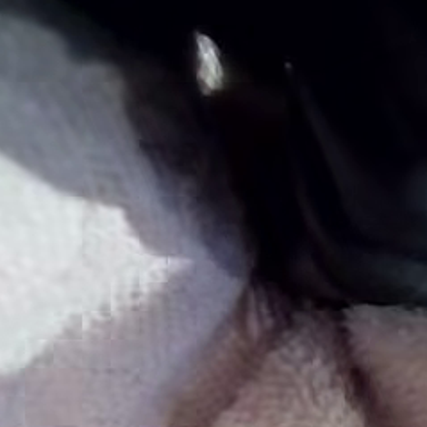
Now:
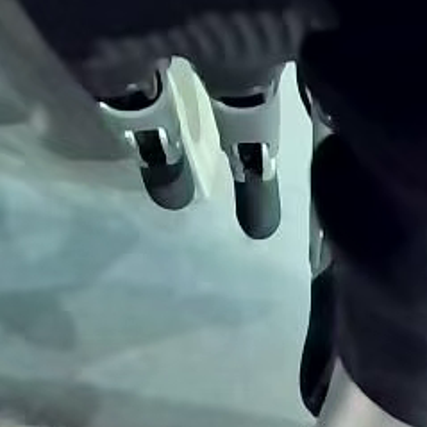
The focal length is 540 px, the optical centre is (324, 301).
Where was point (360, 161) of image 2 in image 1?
on the gripper
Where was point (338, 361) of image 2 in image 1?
on the gripper
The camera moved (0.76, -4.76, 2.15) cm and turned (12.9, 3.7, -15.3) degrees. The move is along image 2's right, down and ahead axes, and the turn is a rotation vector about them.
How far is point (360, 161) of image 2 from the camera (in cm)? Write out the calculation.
Same point in image 1: it moves with the camera, so can't triangulate
Depth ≈ 6.8 cm
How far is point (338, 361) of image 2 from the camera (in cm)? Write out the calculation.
Same point in image 1: it moves with the camera, so can't triangulate
Depth ≈ 8.8 cm
